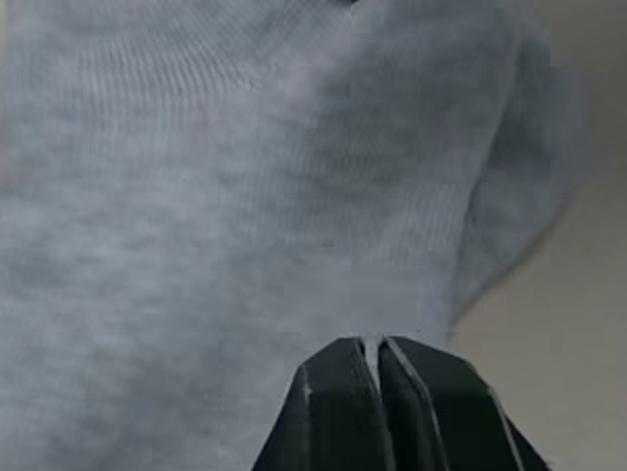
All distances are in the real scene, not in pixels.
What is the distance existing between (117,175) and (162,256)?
0.063 ft

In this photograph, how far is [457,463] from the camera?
0.221ft

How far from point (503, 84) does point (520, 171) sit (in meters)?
0.017

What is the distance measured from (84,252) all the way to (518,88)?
0.084 metres

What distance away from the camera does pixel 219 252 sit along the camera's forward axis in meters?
0.129

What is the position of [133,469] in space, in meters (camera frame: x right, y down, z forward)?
(-0.025, 0.032, 0.110)

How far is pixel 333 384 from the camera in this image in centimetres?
7.7

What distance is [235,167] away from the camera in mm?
139

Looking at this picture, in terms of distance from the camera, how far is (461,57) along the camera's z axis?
0.503 ft

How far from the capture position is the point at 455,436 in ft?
0.231

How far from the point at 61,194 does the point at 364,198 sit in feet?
0.165

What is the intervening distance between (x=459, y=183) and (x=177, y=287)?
5.3cm

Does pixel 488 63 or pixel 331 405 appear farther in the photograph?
pixel 488 63

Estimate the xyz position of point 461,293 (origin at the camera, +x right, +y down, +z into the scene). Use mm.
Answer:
(25, 10, 139)

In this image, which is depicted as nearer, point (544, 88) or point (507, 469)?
point (507, 469)

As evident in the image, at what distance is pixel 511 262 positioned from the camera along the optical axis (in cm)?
14.1

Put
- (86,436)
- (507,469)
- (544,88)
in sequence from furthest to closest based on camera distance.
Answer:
(544,88)
(86,436)
(507,469)

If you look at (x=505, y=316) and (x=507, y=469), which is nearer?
(x=507, y=469)

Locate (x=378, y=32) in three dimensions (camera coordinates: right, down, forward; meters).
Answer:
(0.012, -0.037, 0.154)

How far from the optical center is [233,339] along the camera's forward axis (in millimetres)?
121

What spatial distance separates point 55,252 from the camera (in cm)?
13.1

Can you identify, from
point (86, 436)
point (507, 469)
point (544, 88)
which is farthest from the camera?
point (544, 88)
